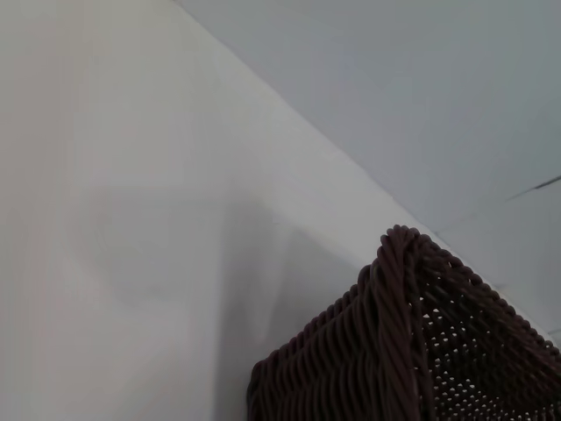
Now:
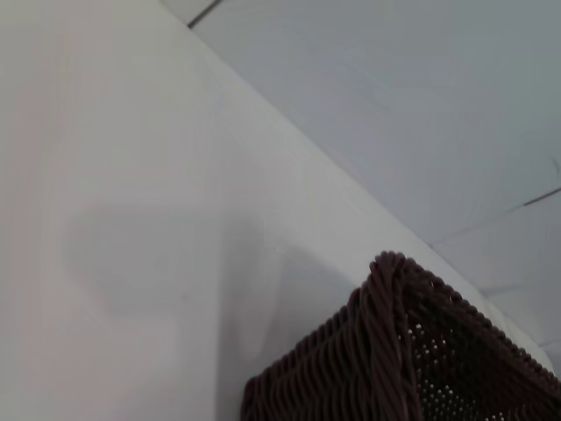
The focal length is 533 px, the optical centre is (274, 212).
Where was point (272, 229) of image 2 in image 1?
[271, 211]
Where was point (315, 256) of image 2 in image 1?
[317, 240]
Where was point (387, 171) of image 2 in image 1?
[393, 151]
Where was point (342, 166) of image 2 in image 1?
[345, 146]
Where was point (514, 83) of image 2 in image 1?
[530, 56]
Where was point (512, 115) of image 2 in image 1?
[527, 91]
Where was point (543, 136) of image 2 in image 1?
[558, 114]
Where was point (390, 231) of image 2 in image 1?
[395, 215]
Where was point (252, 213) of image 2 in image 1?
[250, 193]
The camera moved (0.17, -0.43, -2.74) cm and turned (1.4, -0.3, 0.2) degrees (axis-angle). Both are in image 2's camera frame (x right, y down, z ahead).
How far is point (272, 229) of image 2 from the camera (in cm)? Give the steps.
In image 1: (271, 211)
Lens distortion: small
With the camera's turn undone = (271, 211) rotated by (-1.4, 0.3, -0.2) degrees = (274, 224)
Shift in y = 224 − 229 = -5 px, too small to triangulate
Depth by eye ≈ 36.5 cm
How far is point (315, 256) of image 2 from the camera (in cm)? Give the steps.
In image 1: (317, 240)
Lens distortion: small
With the camera's turn undone = (317, 240) rotated by (-1.4, 0.3, -0.2) degrees = (320, 253)
Shift in x = 320 − 315 = 5 px, too small to triangulate
Depth by eye ≈ 39.7 cm
